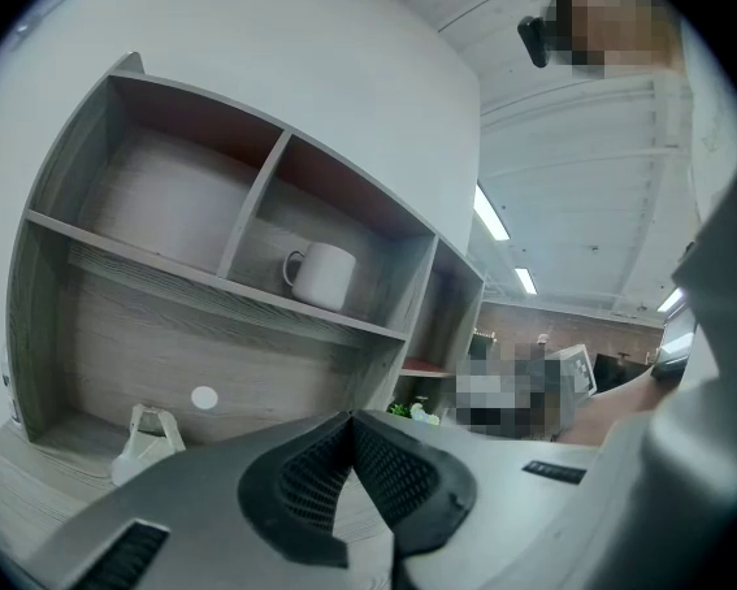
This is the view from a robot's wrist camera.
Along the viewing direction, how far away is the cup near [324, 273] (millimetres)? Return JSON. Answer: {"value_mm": 288}
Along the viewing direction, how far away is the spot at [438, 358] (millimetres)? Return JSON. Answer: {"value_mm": 568}
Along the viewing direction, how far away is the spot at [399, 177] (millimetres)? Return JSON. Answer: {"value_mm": 497}
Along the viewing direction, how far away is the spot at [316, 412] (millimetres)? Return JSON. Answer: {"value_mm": 403}
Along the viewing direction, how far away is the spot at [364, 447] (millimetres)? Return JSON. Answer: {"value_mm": 81}
